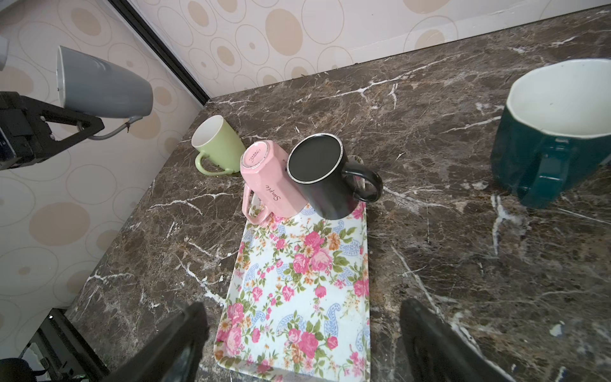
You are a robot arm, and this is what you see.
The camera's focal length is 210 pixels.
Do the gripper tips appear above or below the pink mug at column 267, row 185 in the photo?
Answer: below
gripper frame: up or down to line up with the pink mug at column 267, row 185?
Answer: down
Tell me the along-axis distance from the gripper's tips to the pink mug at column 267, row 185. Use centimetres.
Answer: 21.5
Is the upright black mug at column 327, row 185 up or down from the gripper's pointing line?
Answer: down
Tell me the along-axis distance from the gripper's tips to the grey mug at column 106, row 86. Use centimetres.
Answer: 25.9
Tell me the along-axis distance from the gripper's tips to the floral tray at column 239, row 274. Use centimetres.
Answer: 19.1
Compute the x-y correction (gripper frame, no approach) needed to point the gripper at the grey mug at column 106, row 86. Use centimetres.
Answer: 26.8 to the left, 7.4 up
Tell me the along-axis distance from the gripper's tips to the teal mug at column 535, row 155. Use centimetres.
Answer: 10.9
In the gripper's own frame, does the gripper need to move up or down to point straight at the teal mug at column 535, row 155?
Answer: up
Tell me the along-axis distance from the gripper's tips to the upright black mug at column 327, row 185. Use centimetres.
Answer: 17.4
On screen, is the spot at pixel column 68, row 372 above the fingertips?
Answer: no
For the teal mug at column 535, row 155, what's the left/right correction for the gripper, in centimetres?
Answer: 19.7 to the right
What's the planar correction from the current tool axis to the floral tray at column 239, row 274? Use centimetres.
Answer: 10.4 to the left, 18.5 down
